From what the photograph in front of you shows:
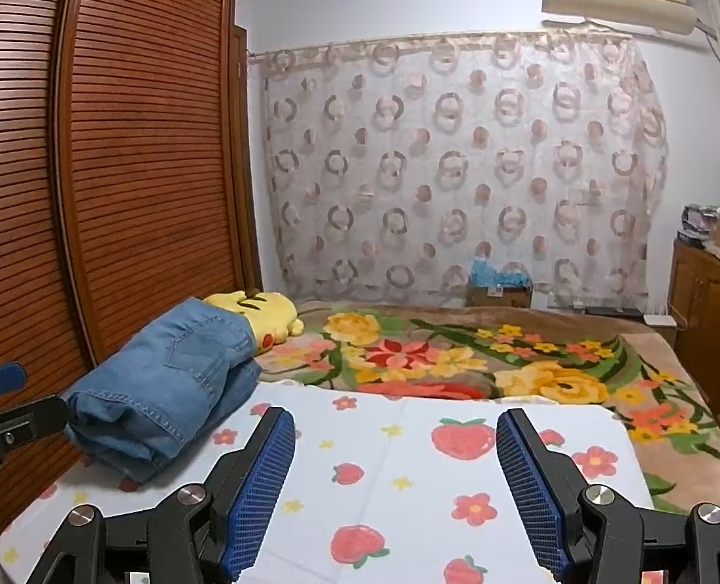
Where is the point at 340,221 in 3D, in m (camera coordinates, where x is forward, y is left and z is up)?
(2.181, 0.107, 0.375)

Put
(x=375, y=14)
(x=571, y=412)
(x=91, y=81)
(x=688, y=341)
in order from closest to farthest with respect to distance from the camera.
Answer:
(x=571, y=412) → (x=91, y=81) → (x=688, y=341) → (x=375, y=14)

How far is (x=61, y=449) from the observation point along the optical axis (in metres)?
0.63

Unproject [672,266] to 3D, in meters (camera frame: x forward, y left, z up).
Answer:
(1.679, -1.607, 0.160)

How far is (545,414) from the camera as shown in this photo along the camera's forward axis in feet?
1.53

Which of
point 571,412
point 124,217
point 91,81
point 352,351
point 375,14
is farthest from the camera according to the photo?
point 375,14

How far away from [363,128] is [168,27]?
4.124ft

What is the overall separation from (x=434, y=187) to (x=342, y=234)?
54.8 cm

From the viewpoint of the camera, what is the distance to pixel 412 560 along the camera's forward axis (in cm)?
29.1

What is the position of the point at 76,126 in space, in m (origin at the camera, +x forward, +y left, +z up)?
(0.665, 0.608, 0.356)

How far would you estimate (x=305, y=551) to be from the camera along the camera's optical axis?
31.0 centimetres

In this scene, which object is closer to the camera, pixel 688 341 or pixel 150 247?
pixel 150 247

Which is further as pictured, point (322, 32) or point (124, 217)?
point (322, 32)

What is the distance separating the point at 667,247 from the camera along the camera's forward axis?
5.502 ft

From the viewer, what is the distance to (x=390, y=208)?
2085 mm

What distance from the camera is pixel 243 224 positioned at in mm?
1368

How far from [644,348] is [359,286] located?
1.49m

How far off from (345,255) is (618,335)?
4.727 feet

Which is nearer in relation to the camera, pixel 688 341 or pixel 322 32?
pixel 688 341

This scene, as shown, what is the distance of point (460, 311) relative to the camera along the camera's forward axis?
4.895ft

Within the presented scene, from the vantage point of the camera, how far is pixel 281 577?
281mm

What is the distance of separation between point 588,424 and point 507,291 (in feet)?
4.82

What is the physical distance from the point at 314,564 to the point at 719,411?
172.4 cm
